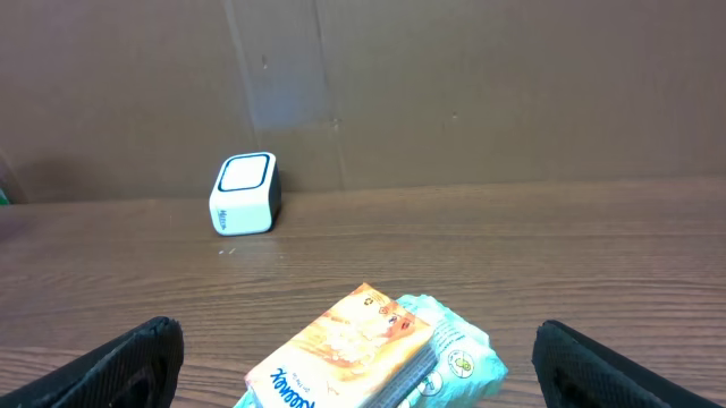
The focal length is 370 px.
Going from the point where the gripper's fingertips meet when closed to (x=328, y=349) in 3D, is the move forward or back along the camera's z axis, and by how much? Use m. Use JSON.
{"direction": "forward", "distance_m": 0.071}

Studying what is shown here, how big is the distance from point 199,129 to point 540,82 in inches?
22.46

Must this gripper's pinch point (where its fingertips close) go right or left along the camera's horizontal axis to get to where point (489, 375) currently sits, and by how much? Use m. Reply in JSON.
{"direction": "right", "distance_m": 0.061}

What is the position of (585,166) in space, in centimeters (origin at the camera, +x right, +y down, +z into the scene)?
(34.7, -5.6, 56.1)

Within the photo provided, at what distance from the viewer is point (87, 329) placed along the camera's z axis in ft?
1.31

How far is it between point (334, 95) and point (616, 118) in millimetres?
418

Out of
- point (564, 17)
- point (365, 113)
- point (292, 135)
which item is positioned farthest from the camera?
point (292, 135)

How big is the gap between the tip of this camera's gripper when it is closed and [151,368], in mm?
49

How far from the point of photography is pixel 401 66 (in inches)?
21.63

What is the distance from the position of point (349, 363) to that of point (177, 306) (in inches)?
13.11

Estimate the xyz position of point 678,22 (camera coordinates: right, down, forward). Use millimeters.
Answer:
(402, -228, 460)

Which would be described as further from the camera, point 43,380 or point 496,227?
point 496,227

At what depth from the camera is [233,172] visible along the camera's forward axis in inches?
22.55

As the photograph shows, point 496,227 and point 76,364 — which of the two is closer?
point 76,364

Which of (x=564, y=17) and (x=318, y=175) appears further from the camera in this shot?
(x=318, y=175)

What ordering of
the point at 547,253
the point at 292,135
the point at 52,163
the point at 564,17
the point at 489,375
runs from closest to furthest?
the point at 489,375
the point at 547,253
the point at 564,17
the point at 292,135
the point at 52,163

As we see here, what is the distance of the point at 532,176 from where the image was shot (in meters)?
0.58

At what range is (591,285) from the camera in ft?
1.20

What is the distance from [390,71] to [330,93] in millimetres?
102

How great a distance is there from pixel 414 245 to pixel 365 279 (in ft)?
0.29

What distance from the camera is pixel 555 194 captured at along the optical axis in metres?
0.55

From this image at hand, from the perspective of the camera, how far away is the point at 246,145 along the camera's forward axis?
2.170 ft

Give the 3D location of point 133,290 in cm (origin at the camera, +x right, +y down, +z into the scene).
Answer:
(-28.3, 11.0, 45.6)

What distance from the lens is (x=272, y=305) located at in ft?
1.31

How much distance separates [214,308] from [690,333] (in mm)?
444

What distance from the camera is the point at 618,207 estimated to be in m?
0.49

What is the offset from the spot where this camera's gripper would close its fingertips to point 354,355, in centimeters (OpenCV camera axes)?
(-0.2, 3.2, 6.6)
